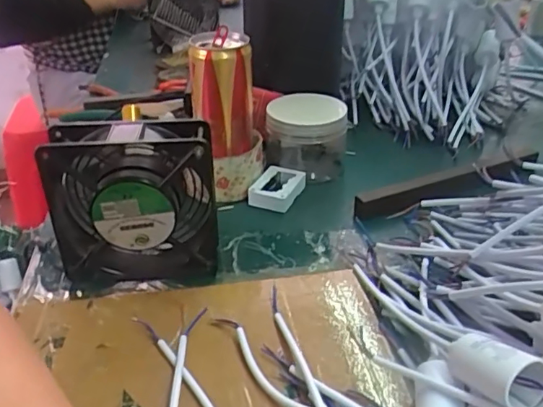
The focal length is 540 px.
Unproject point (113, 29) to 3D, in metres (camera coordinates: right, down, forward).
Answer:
(-0.350, -0.385, 1.201)

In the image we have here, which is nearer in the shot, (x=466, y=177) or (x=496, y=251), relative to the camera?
(x=496, y=251)

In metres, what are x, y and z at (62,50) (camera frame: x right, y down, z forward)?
(-0.466, -0.342, 1.212)

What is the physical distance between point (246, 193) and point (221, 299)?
0.144 metres

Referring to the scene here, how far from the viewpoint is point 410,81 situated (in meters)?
0.642

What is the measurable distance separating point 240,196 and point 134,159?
0.470ft

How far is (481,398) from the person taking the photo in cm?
28.0

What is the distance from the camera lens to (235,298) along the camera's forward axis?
412mm

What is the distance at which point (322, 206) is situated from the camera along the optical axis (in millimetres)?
525

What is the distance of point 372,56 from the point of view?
652 millimetres

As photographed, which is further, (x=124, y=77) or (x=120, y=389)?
(x=124, y=77)

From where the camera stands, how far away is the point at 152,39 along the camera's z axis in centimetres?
99.3

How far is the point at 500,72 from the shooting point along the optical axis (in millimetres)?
693

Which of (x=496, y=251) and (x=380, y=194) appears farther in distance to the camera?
(x=380, y=194)

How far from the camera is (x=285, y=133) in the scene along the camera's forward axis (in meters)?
0.529

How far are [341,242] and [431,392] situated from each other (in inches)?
7.30

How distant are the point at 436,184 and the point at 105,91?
1.621 feet

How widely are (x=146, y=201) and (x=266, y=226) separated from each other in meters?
0.128

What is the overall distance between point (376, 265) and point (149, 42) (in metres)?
0.720

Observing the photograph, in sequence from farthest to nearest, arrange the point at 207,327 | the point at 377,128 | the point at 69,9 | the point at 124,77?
the point at 69,9
the point at 124,77
the point at 377,128
the point at 207,327

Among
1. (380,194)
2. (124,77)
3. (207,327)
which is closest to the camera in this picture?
(207,327)

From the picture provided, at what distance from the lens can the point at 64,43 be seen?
1208mm

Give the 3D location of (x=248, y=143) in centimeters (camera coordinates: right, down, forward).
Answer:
(-2.2, -5.8, 52.3)
